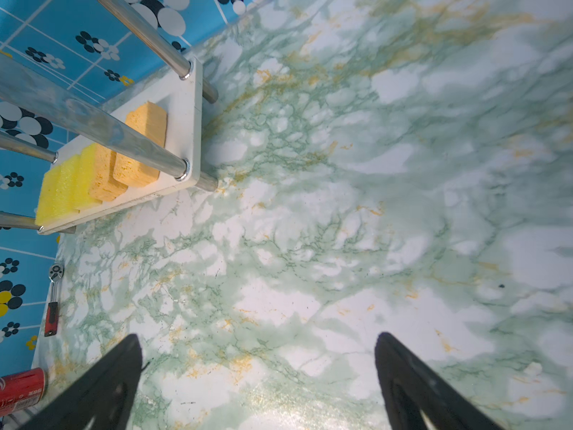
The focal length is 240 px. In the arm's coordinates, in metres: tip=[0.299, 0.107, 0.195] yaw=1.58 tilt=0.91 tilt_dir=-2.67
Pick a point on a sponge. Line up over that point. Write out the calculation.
Sponge: pixel (146, 120)
Going straight down, the gripper lands at: (343, 312)
Gap right in the picture ≈ -0.228 m
Gap up in the picture ≈ 0.241 m
Picture right, in the arm's axes = (cos(yaw), sin(yaw)) = (cos(1.58), sin(1.58)) = (-0.009, 1.000)
Picture up, in the arm's axes = (-sin(yaw), cos(yaw)) = (-1.000, -0.009)
Move = gap right · picture right + gap up · picture up = -0.228 · (-0.009, 1.000) + 0.241 · (-1.000, -0.009) = (-0.239, -0.230) m
New position = tip + move = (0.299, 0.107) + (-0.239, -0.230) = (0.060, -0.123) m
Distance to move = √((-0.239)² + (-0.230)²) = 0.332 m
Lined up before the move (within 0.02 m)? 0.332 ≥ 0.02, so no
